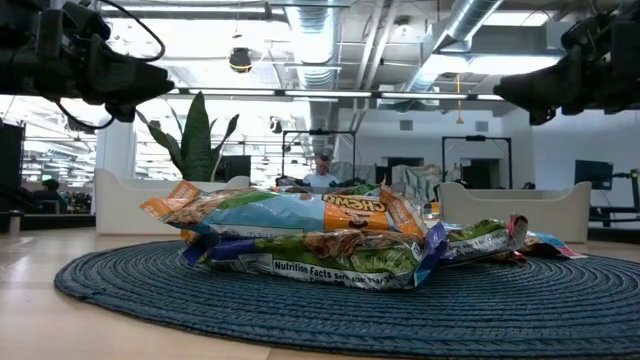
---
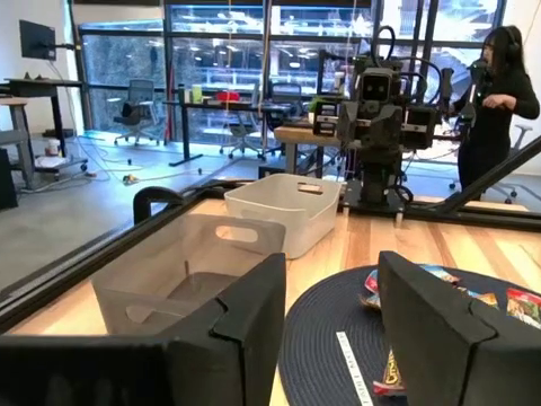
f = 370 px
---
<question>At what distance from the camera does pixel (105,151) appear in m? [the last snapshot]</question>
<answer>5.01 m</answer>
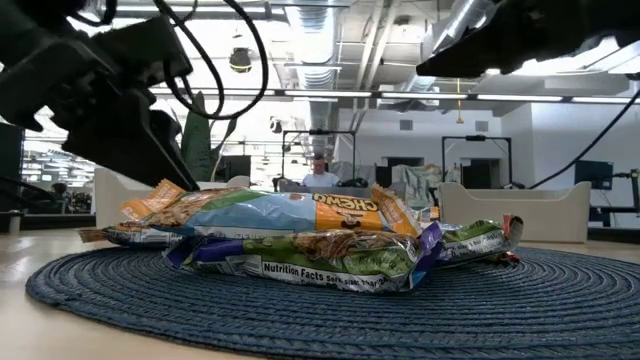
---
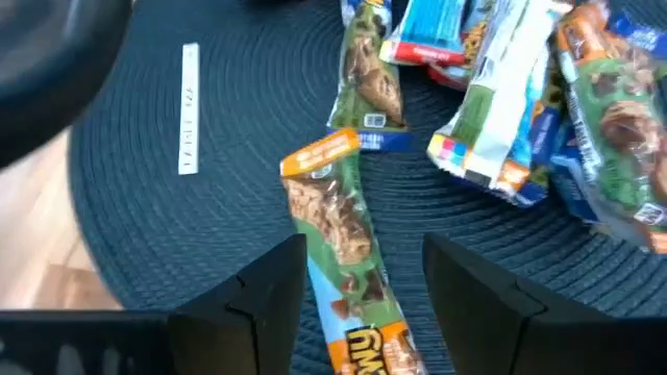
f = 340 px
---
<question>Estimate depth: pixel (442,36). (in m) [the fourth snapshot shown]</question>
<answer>0.18 m</answer>
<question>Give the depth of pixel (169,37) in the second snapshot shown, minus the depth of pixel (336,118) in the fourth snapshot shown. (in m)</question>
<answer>4.43 m</answer>
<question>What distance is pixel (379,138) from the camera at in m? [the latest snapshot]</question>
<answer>0.17 m</answer>
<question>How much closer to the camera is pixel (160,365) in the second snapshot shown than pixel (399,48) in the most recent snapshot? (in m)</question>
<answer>0.14 m</answer>
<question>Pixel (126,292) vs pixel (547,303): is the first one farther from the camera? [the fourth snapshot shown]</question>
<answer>yes</answer>
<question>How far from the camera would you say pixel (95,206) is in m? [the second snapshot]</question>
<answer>3.29 m</answer>
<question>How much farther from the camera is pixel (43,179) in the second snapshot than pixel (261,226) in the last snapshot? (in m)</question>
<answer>3.75 m</answer>
